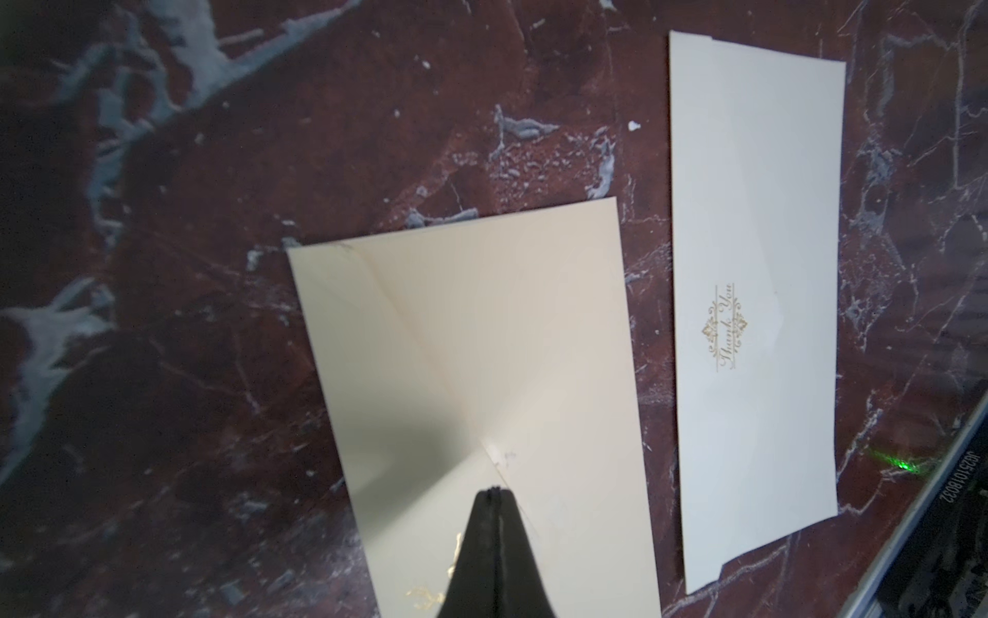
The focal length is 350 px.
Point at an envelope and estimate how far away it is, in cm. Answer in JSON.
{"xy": [756, 104], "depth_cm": 15.1}
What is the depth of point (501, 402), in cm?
12.0
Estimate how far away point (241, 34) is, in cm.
8.8
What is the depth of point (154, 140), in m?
0.08
